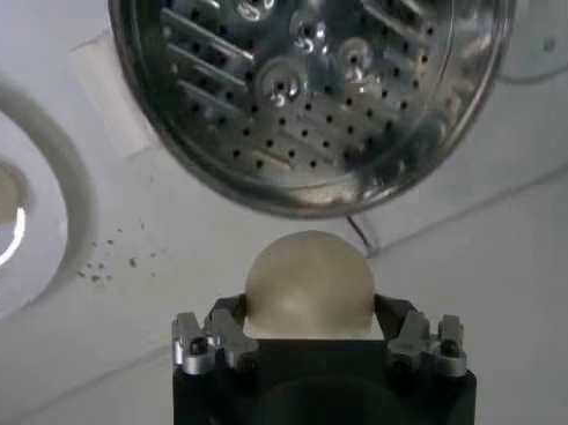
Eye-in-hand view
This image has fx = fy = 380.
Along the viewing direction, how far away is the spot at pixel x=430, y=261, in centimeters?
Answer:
54.7 cm
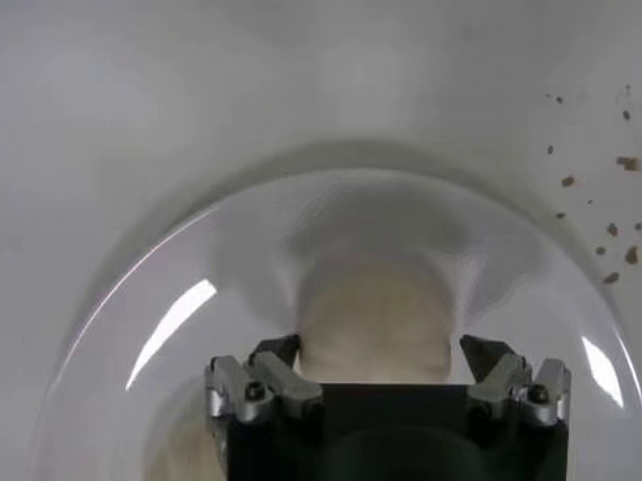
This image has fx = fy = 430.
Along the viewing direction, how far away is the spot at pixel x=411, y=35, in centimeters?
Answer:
24.7 cm
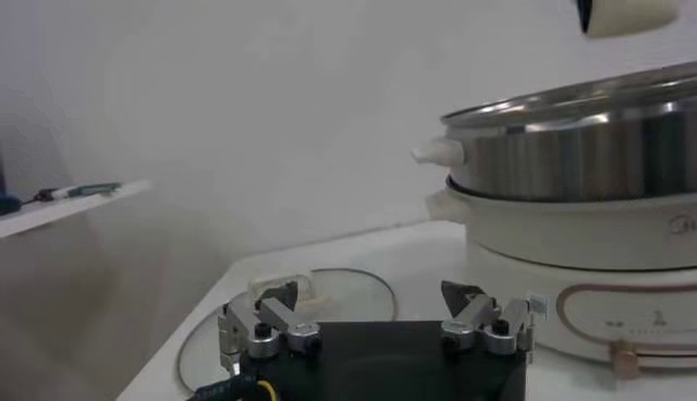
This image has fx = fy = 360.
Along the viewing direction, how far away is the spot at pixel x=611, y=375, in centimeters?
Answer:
28.7 cm
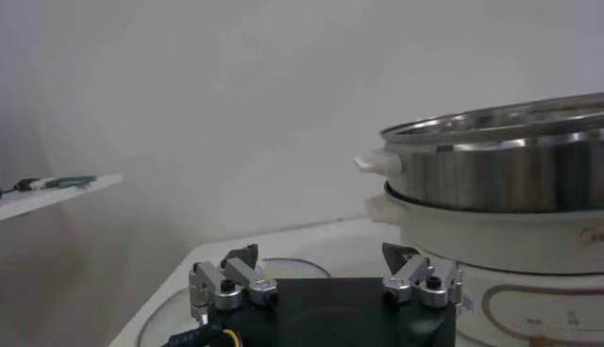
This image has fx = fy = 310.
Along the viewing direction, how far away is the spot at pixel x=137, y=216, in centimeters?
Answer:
75.3 cm
